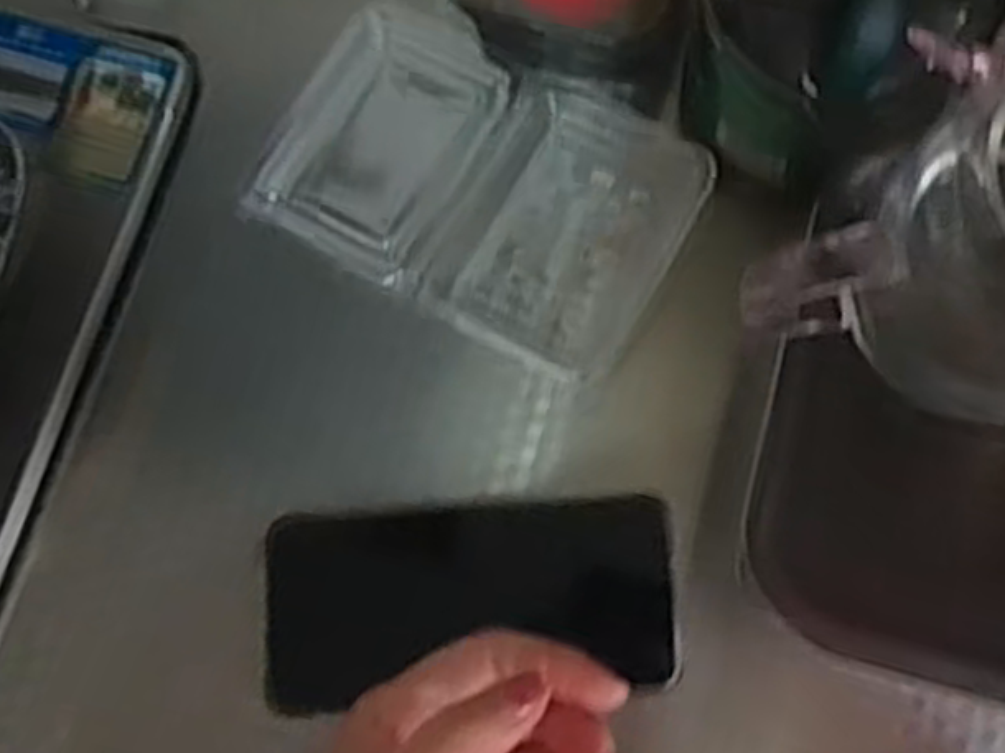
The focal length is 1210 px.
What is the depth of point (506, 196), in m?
0.526
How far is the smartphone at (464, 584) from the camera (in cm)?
48.3
